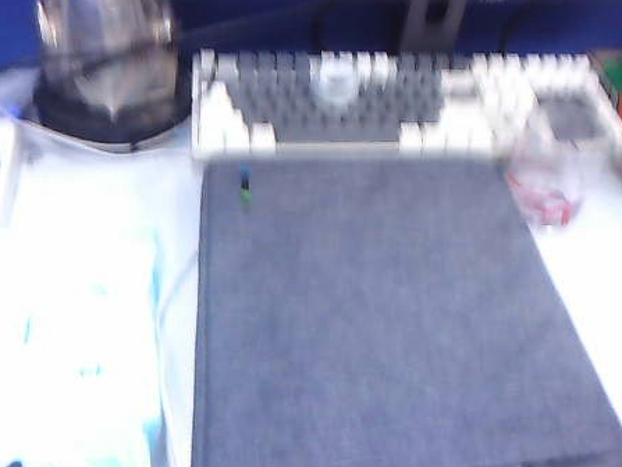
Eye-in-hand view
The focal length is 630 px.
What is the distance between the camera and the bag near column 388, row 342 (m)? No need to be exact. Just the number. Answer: 0.44
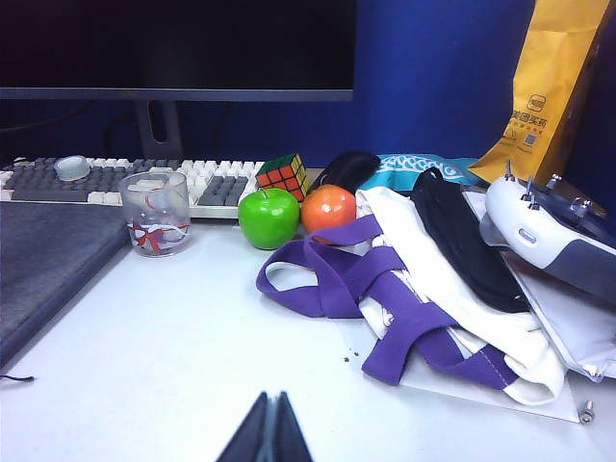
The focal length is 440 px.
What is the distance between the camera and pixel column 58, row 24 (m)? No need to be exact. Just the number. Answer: 0.56
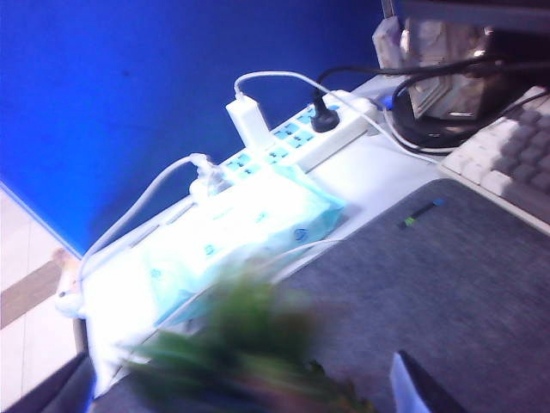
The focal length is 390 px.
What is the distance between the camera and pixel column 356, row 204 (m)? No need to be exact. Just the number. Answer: 0.45
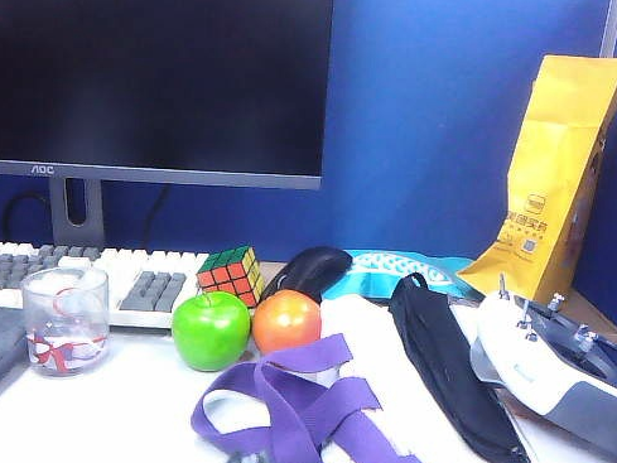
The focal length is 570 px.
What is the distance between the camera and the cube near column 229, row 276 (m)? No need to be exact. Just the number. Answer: 0.65
